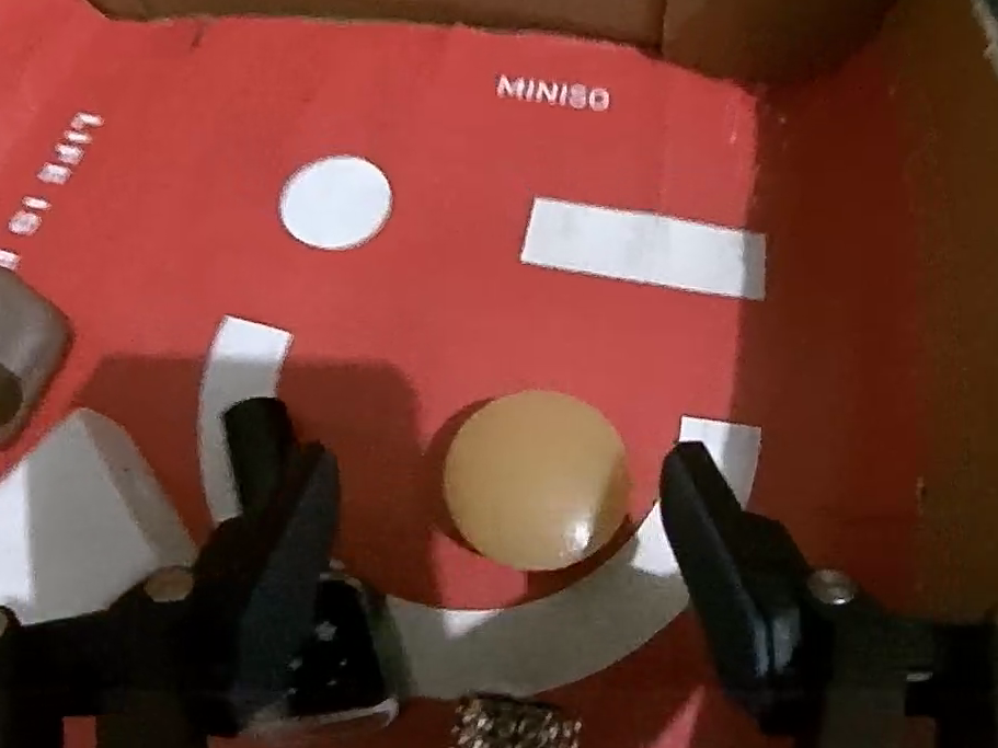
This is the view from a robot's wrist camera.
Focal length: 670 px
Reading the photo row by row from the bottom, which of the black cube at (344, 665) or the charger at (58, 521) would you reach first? the black cube
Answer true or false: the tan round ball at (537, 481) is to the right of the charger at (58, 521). true
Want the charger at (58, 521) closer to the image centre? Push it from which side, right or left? left
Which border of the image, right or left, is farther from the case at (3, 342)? right
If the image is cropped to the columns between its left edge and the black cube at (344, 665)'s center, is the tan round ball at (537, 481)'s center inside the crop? no
